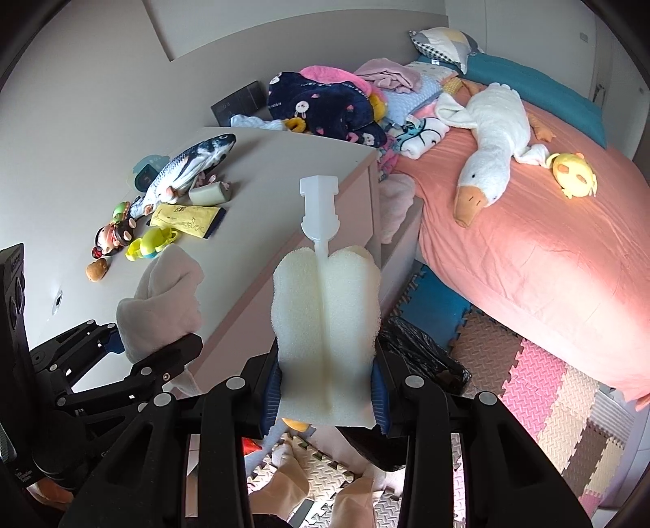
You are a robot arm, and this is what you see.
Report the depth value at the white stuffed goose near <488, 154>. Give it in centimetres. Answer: 52.3 centimetres.
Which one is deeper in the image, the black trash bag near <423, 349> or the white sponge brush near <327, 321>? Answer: The black trash bag.
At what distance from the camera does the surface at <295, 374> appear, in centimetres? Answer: 9.5 centimetres.
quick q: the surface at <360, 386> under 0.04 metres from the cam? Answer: No.
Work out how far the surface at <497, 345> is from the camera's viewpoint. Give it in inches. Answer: 30.5 inches.
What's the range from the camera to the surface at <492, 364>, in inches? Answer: 29.4 inches.
